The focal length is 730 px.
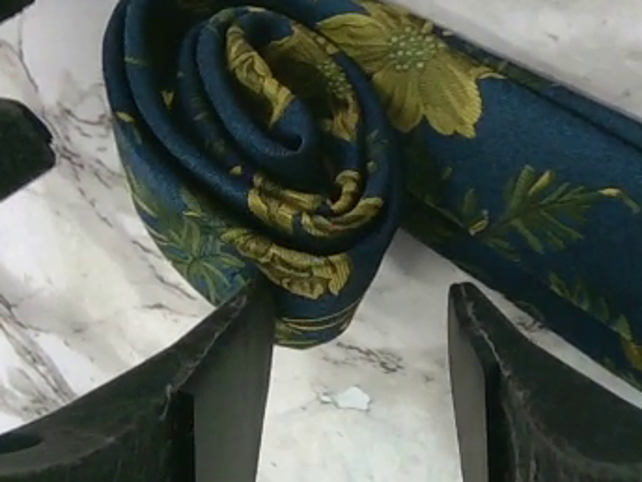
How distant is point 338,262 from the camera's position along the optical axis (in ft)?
0.464

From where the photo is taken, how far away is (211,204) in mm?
142

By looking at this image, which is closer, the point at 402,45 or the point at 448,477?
the point at 402,45

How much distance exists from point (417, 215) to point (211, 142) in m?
0.050

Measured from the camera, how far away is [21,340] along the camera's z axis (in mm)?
313

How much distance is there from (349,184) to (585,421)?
76 millimetres

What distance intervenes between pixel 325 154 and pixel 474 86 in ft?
0.107

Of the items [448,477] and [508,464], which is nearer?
[508,464]

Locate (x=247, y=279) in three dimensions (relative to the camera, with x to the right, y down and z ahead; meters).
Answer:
(-0.014, 0.007, 0.146)

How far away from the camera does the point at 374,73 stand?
15.5 cm

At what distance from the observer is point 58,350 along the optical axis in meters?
0.297

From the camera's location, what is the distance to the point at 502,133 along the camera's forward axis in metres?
0.141

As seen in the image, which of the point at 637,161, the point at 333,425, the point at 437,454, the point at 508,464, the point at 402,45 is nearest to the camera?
the point at 508,464

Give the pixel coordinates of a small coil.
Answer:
[260,133]

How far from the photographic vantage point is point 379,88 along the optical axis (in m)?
0.155

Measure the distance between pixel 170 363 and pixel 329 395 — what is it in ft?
0.377

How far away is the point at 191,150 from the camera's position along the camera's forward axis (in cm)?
14.1

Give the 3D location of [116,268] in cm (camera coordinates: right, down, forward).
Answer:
(-6.9, 0.9, 25.5)
